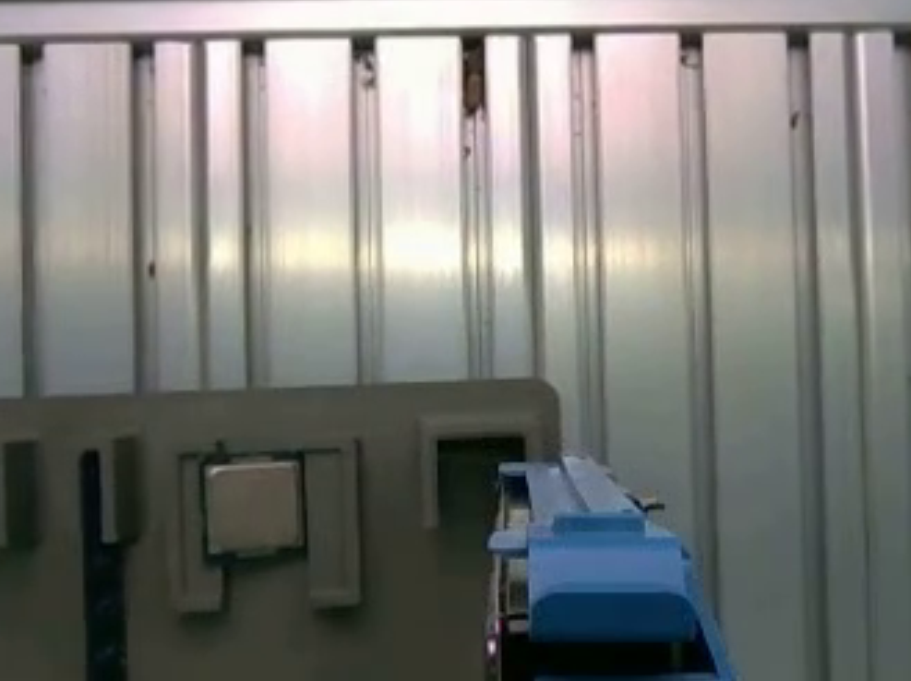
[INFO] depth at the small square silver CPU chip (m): 0.377
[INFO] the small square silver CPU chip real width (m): 0.032
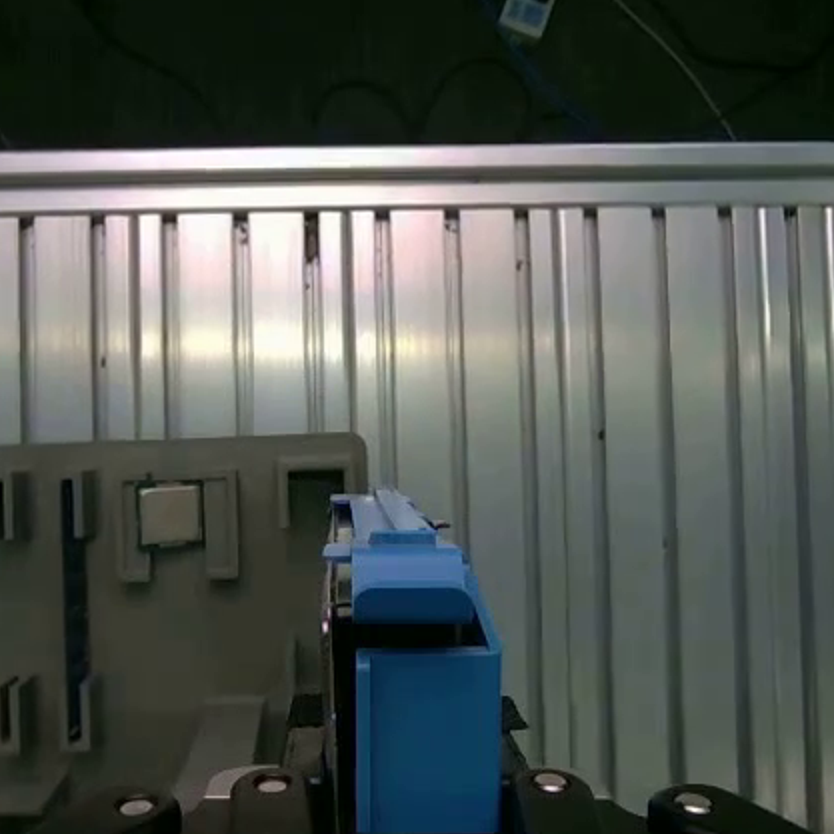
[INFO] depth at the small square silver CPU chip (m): 0.425
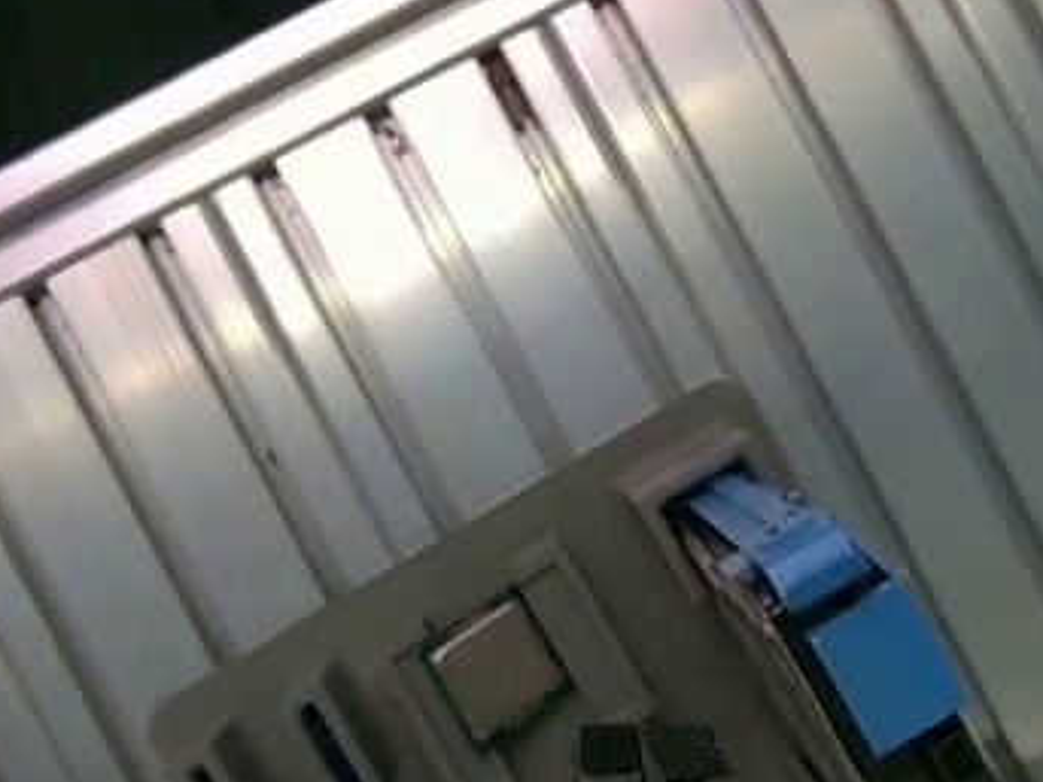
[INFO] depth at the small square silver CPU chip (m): 0.358
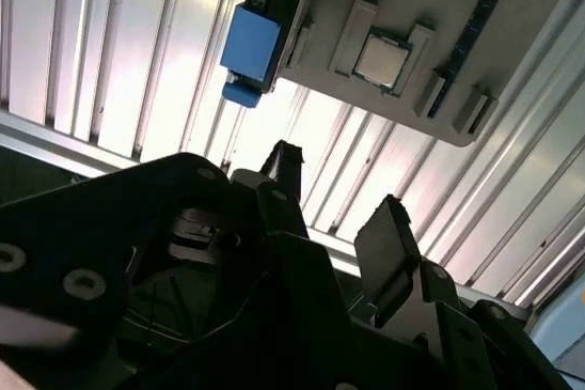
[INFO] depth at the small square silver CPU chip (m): 0.320
